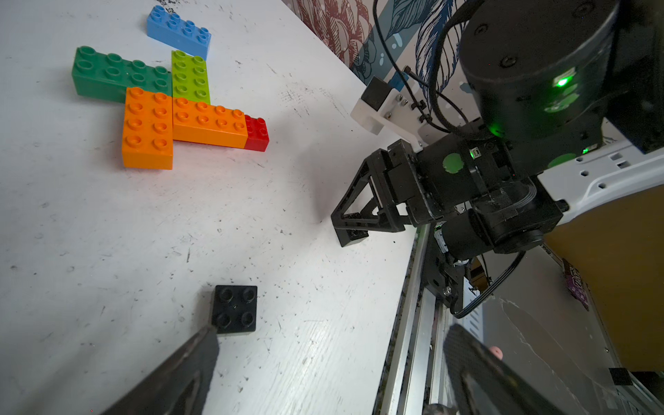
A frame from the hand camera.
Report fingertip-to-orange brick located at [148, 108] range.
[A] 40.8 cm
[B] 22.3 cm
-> B
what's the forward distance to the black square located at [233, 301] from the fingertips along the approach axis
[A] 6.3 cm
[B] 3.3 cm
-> A
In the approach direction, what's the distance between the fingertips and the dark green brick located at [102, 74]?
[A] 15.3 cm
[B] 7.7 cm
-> A
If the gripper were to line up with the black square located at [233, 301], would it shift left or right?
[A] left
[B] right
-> A
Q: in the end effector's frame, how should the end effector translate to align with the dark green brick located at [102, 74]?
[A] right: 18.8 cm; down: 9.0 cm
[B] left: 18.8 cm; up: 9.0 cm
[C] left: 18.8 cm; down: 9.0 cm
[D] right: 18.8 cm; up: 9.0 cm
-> B
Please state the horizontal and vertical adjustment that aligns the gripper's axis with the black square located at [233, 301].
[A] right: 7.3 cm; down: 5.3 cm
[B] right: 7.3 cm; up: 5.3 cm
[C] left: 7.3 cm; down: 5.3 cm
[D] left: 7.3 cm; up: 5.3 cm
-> C
